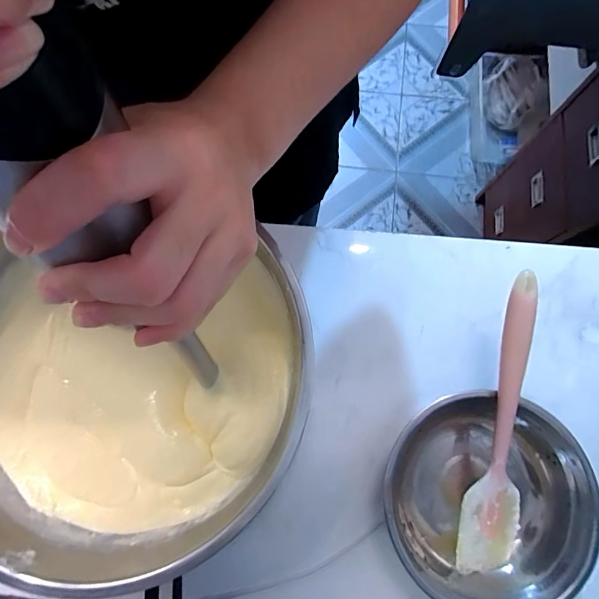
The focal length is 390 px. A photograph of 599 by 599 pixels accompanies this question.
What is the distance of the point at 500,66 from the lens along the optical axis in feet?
3.743

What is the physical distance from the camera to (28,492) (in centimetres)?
32.0

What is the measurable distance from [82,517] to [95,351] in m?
0.134

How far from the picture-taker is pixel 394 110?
4.306ft

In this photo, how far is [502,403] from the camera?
1.123 feet

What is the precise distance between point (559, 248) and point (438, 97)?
1013 millimetres

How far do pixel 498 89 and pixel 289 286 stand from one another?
47.72 inches

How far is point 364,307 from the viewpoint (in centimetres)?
43.0

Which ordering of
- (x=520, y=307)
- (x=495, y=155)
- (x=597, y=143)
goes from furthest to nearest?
(x=495, y=155) > (x=597, y=143) > (x=520, y=307)

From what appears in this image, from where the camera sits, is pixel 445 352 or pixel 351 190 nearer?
pixel 445 352

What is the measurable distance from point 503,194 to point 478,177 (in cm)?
20.1

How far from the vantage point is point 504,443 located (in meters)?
0.342

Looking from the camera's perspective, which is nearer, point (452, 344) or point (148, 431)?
point (148, 431)

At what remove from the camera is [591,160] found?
71.1 cm

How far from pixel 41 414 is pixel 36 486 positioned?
5.8cm

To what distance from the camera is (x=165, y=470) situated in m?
0.319

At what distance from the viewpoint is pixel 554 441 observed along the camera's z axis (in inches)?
13.93

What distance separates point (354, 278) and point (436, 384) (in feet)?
0.466

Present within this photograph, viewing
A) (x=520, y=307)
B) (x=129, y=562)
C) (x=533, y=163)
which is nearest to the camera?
(x=129, y=562)

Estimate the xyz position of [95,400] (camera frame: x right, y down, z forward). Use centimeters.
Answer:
(-18.1, 9.0, 34.1)

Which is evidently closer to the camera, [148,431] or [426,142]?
[148,431]

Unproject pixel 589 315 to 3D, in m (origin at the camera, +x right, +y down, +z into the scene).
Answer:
(0.316, 0.018, 0.420)

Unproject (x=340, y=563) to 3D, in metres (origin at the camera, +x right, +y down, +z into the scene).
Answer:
(0.040, 0.258, 0.377)
